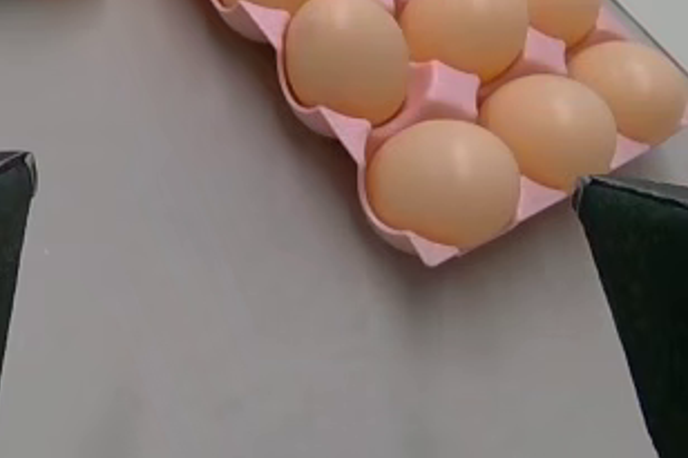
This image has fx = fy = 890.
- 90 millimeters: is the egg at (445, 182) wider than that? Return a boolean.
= false
